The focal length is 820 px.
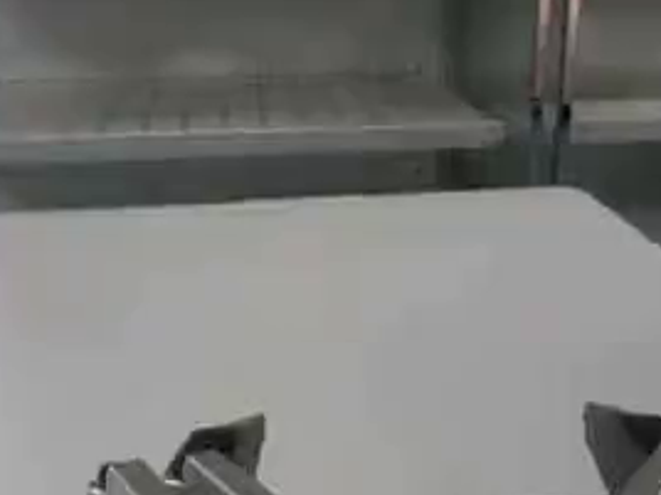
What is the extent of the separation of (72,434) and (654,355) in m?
0.301

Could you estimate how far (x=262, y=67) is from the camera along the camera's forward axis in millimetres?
1565

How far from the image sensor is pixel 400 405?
1.305 ft

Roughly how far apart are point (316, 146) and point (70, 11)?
578 millimetres

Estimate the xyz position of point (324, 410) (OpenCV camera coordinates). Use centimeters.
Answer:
(-0.2, 7.8, 39.6)

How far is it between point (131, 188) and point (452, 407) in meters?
1.277

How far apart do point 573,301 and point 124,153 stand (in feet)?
2.811

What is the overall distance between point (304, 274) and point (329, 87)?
97.3 cm

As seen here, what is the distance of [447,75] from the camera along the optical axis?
61.74 inches

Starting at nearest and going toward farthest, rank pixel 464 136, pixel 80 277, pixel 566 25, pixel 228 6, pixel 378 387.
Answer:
pixel 378 387
pixel 80 277
pixel 566 25
pixel 464 136
pixel 228 6

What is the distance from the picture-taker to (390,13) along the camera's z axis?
154.3 centimetres

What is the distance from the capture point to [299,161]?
5.175 ft

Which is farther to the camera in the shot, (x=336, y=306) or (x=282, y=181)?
(x=282, y=181)

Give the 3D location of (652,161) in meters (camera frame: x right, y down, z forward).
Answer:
(0.672, -0.180, 1.651)

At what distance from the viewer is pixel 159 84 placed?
1494 millimetres

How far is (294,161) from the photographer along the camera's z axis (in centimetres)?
157.6

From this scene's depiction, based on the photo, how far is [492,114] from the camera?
1.341 metres

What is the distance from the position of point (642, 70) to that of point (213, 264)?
1305 millimetres

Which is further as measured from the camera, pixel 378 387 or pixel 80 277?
pixel 80 277

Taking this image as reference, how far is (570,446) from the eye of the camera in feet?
1.176

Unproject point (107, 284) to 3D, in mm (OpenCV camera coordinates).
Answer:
(-144, 24, 547)

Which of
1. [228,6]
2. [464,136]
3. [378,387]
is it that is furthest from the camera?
[228,6]

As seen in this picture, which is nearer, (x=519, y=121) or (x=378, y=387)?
(x=378, y=387)
